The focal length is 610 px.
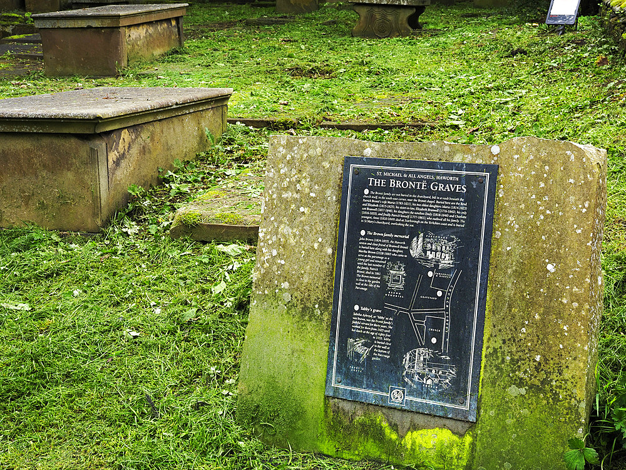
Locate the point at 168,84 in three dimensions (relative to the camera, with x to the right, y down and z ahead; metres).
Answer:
(-1.92, -1.98, 8.03)

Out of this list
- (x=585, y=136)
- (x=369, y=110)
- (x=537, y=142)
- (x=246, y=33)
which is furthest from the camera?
(x=246, y=33)

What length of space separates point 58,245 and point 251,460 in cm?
240

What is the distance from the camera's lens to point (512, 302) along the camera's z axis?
2371 millimetres

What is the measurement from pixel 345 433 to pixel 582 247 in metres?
1.20

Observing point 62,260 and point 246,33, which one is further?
point 246,33

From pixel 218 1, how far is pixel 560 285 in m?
16.5

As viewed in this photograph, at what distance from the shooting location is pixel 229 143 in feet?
19.1

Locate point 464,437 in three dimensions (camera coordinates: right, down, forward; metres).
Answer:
(0.60, 0.80, 2.41)

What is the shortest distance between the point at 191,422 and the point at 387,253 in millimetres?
1184

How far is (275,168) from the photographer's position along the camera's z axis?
2650mm

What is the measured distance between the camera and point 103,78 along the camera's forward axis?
8.82m

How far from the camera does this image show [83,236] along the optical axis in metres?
4.28

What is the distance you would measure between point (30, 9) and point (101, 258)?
13.2 metres

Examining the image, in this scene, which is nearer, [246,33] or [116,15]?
[116,15]

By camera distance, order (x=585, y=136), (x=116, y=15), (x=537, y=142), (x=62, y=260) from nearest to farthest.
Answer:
(x=537, y=142) → (x=62, y=260) → (x=585, y=136) → (x=116, y=15)

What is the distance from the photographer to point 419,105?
6625mm

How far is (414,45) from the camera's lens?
33.9ft

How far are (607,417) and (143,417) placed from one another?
80.2 inches

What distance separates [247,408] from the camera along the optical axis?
2674 millimetres

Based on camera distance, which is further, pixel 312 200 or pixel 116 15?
pixel 116 15

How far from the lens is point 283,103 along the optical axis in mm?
7148

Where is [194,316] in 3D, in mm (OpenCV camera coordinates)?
(-672, 462, 3461)
